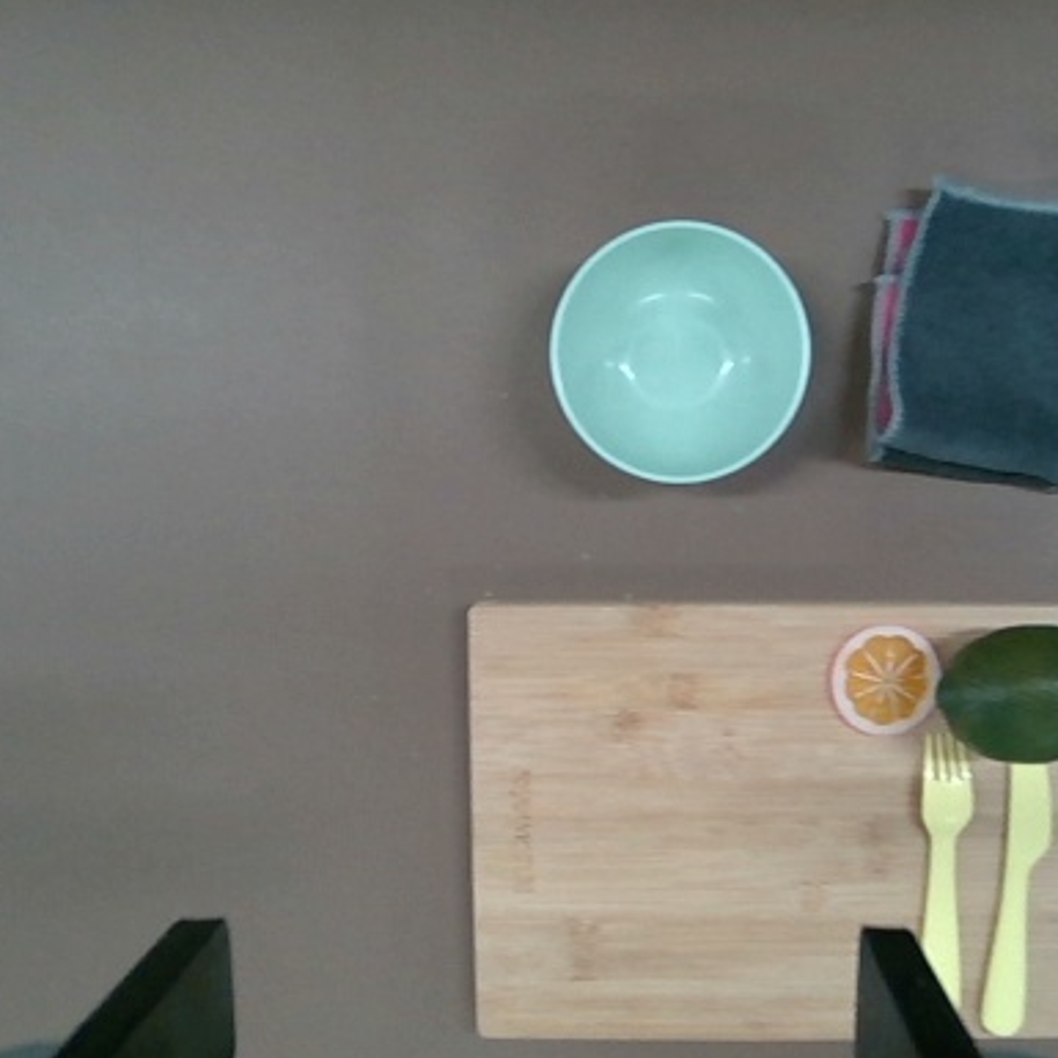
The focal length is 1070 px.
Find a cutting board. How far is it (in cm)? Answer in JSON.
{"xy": [688, 836], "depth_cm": 56.6}
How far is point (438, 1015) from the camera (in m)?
0.591
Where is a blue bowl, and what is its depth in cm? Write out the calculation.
Location: (682, 347)
Edges: (680, 221), (680, 482)
Size in the image = 482 − 221 = 261 px
Physical size ≈ 12.3 cm
Distance = focal length × physical size ÷ size in the image = 1070 × 12.3 ÷ 261 = 50.4 cm
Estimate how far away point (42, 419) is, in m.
0.558
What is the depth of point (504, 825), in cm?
56.6
